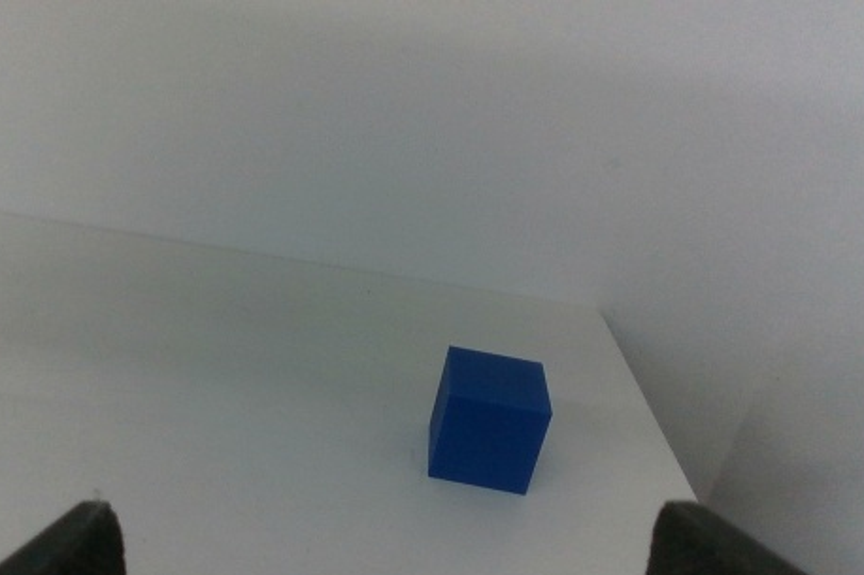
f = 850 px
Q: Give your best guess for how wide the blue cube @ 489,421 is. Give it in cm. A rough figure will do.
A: 5 centimeters
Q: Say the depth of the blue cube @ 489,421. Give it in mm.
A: 401 millimeters
